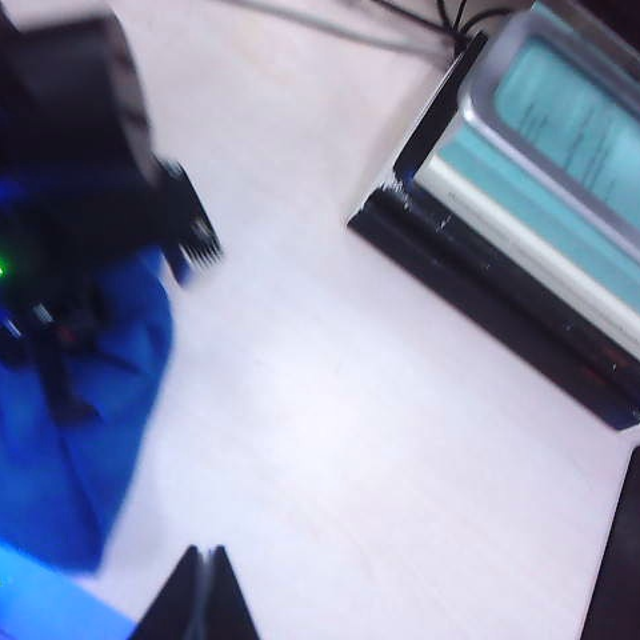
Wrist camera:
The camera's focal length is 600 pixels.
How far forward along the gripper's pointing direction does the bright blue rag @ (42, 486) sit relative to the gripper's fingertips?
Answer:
Still 0.188 meters.
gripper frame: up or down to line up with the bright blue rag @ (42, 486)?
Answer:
Move the gripper down.
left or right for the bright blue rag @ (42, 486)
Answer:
Left for the bright blue rag @ (42, 486).
